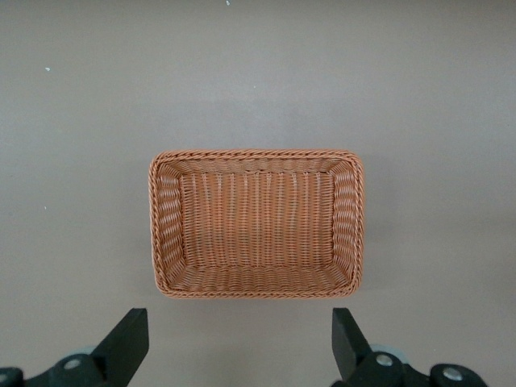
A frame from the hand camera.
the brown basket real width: 239 mm
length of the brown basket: 339 mm
